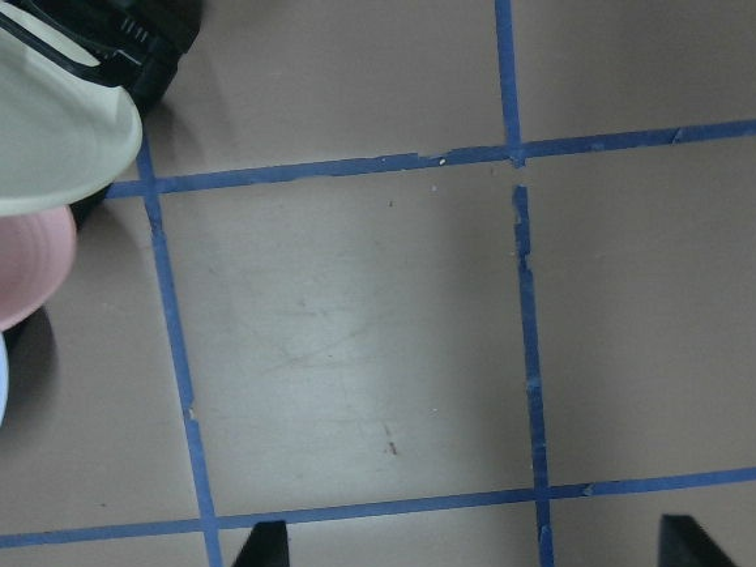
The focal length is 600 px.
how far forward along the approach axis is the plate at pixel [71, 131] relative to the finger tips 0.196m from the fingertips.
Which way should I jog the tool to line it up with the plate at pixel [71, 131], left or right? I'm going with left.
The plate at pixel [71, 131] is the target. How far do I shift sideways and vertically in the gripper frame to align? Move the gripper 0.211m to the left and 0.142m up.
